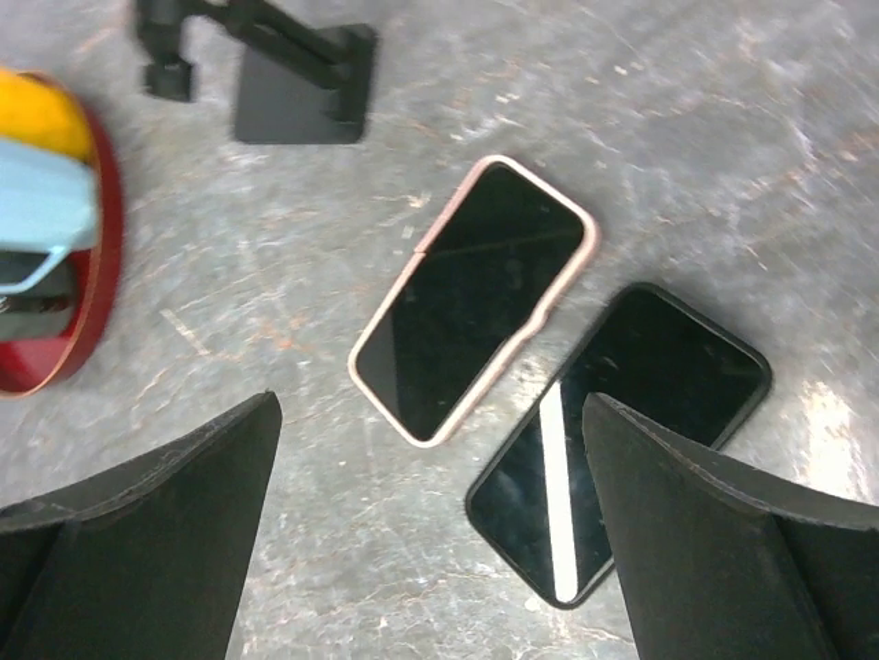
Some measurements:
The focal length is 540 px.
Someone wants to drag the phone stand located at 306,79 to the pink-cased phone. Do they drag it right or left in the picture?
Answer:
right
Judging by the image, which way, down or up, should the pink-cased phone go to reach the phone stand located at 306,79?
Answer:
up
